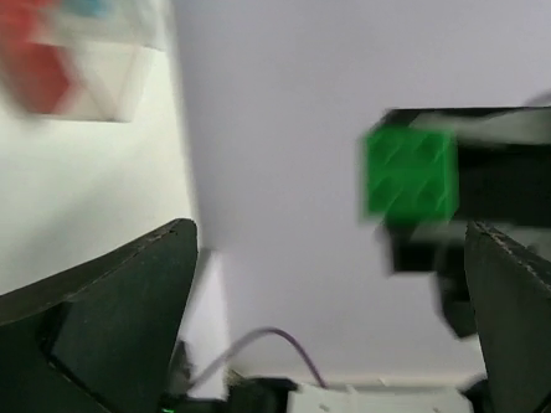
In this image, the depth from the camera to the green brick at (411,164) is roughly 16.9 cm.
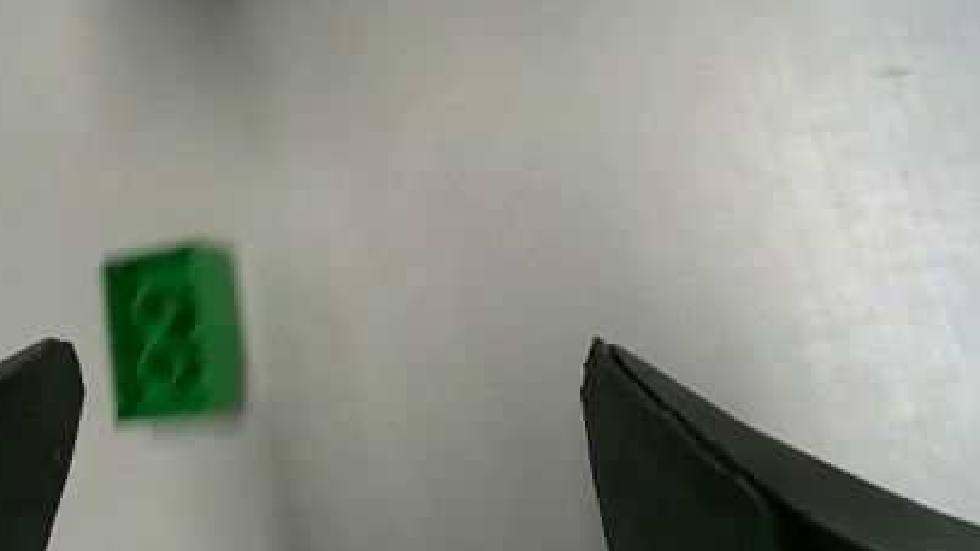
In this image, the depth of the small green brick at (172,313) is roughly 26.1 cm.
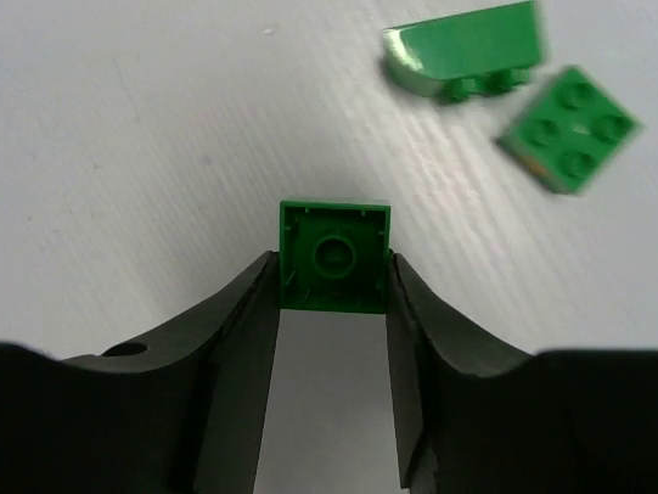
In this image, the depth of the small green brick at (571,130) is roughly 15.9 cm.
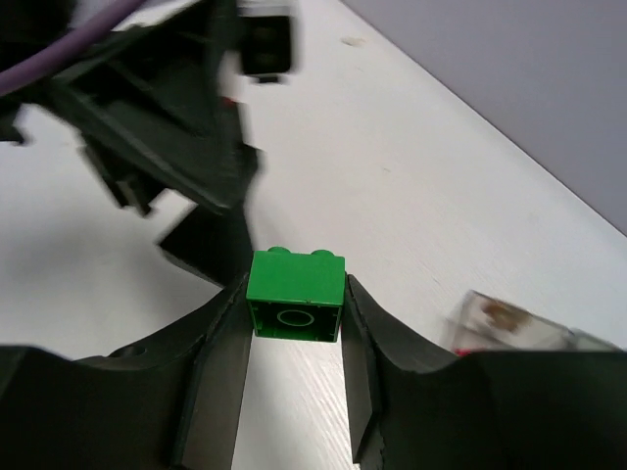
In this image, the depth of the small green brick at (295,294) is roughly 12.4 cm.
